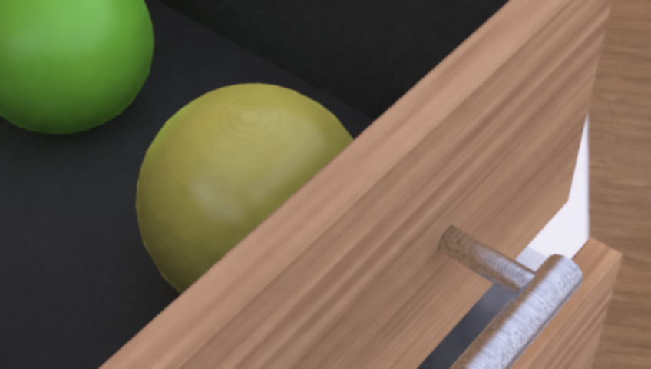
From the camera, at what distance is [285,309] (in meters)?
0.270

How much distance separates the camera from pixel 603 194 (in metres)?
1.985

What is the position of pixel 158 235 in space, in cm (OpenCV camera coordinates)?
(-4.5, 1.4, 33.9)

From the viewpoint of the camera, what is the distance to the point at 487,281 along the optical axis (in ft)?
1.240

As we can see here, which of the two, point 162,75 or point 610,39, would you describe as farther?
point 610,39

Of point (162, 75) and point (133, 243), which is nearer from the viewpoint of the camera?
point (133, 243)

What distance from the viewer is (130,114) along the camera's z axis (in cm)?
43.2

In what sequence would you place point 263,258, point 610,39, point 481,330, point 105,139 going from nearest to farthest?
point 263,258 < point 105,139 < point 481,330 < point 610,39

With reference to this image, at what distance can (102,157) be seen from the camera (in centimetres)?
41.8

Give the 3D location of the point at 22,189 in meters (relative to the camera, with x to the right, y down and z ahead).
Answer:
(-0.098, 0.002, 0.408)

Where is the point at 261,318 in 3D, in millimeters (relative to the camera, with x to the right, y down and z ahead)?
(-13, 28, 262)

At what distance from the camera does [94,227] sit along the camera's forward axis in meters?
0.397

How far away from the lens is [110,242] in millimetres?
393

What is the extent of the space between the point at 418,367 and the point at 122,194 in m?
0.133

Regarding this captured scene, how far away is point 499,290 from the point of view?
17.42 inches

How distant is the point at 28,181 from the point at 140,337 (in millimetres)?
177

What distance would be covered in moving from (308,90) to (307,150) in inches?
4.34

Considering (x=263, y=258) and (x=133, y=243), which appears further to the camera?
(x=133, y=243)

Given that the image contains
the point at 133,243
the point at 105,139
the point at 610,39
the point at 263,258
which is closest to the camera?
the point at 263,258

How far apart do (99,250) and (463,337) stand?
6.01 inches

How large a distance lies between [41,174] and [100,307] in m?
0.061

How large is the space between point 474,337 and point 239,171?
173 millimetres

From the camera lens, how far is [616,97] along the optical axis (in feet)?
7.023
